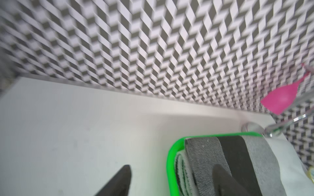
Q: Distance from the end of the fingers to the scarf at column 237, row 160, please.
A: From the end effector fingertips to the scarf at column 237, row 160 it is 25 cm.
